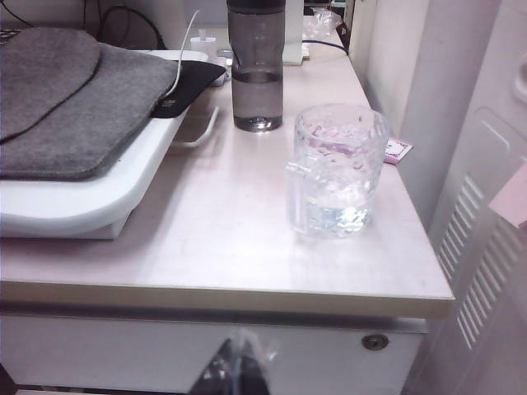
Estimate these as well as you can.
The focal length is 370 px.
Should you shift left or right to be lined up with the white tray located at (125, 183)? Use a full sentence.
With respect to the fingers, the white tray located at (125, 183) is located on the left.

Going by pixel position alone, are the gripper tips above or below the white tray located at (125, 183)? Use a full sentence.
The gripper tips appear below the white tray located at (125, 183) in the shot.

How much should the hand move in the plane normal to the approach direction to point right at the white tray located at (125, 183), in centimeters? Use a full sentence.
The in-plane displacement from the gripper axis to the white tray located at (125, 183) amounts to 10.8 cm to the left and 5.5 cm down.

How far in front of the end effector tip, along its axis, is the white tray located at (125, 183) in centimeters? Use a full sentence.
Measured along the approach axis, the fingertips are short of the white tray located at (125, 183) by 20.1 cm.

